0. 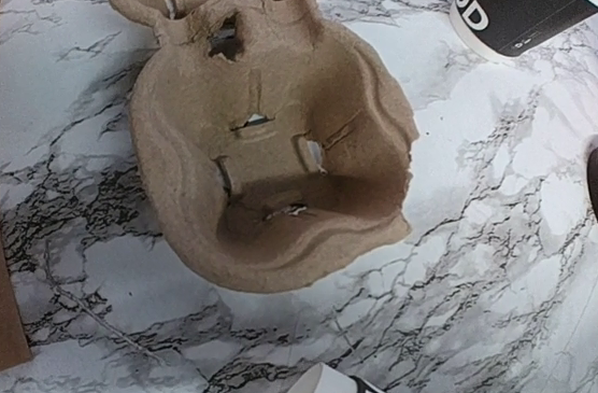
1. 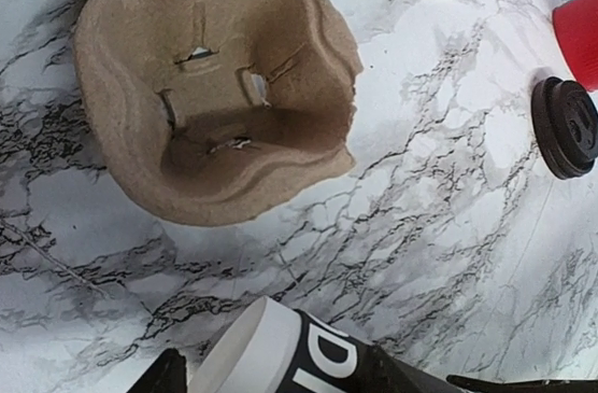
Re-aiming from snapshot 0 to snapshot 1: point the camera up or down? Down.
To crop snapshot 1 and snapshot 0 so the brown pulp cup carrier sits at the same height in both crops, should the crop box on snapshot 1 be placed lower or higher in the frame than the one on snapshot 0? Higher.
